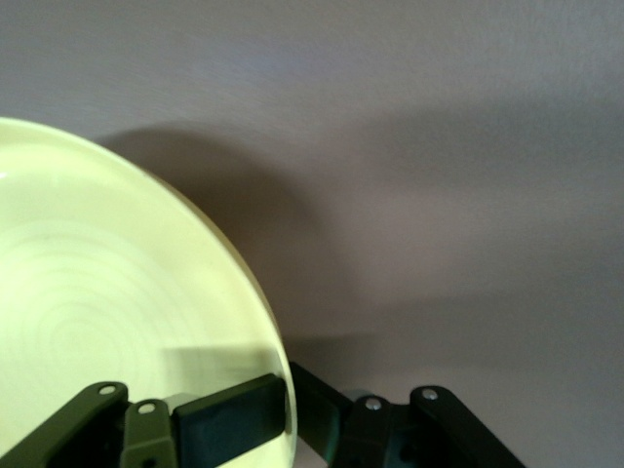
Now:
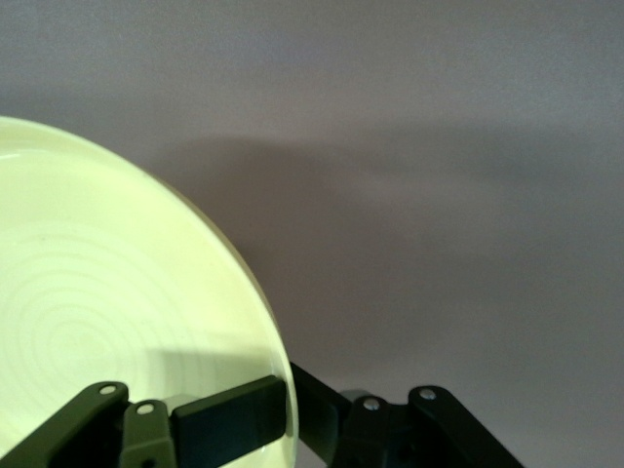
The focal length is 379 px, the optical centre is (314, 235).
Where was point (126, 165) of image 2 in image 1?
moved
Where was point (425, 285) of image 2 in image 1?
[446, 342]
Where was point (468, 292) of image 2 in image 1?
[529, 344]
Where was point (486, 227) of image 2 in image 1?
[528, 225]
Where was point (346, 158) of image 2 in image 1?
[251, 164]
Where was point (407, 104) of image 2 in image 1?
[320, 51]
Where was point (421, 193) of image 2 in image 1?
[392, 192]
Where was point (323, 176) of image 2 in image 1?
[226, 202]
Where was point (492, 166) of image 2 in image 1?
[507, 114]
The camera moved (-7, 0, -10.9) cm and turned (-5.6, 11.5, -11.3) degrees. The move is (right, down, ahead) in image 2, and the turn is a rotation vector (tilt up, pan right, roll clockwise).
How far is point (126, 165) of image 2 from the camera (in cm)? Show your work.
Match in image 1: it moved, so can't triangulate
Depth by eye: about 12.2 cm
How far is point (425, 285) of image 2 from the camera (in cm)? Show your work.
Match in image 1: (446, 342)
Lens distortion: small
Corrected for the turn = (446, 342) rotated by (5.6, -11.5, 11.3) degrees = (345, 314)
Shift in x = 345 - 425 = -80 px
Pixels from centre = 345 - 314 = 31 px
Depth = (focal length * move right - pixels from centre * move ahead) / shift = (379 * (-7) - 31 * (-10.9)) / (-80) = (-2653 - (-337.9)) / (-80) = -2315.1 / (-80) = 28.9 cm
